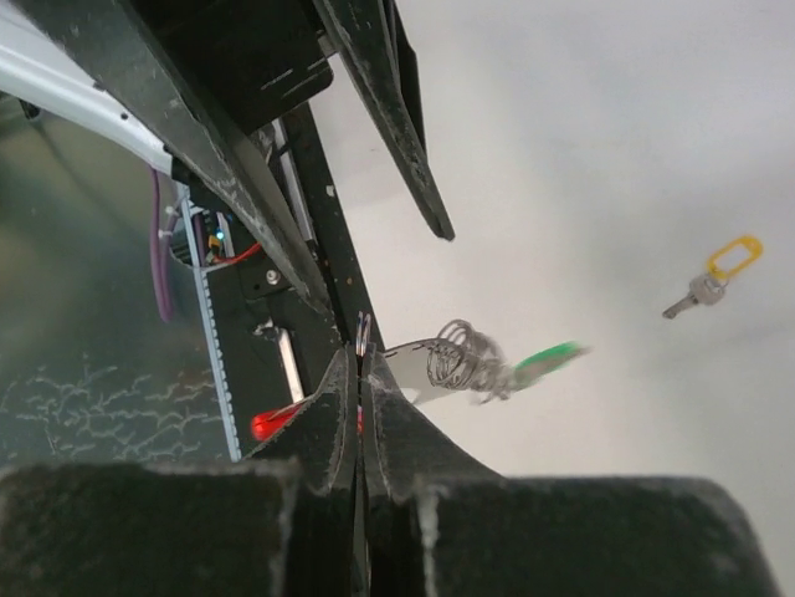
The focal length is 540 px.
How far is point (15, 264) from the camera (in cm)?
60.0
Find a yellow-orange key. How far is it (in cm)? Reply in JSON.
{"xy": [722, 270], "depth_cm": 45.2}
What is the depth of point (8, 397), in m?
0.552
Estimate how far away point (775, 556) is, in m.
0.389
